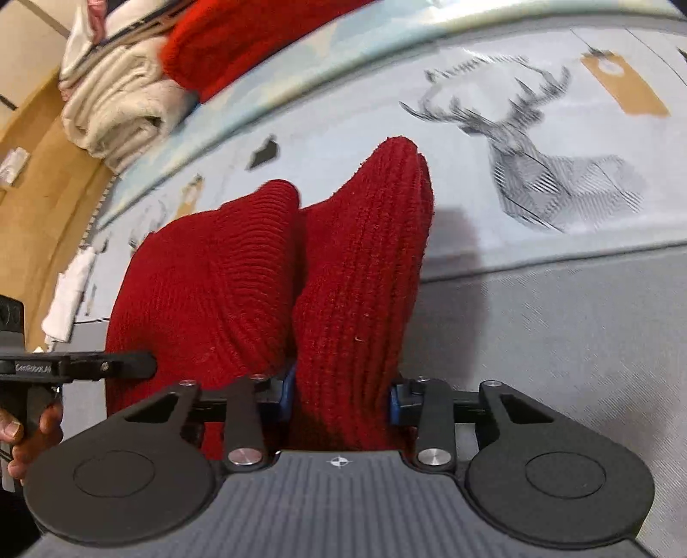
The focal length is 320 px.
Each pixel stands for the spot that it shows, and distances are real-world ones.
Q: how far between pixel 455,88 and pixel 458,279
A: 22.3 cm
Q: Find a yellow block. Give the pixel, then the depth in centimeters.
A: Not visible
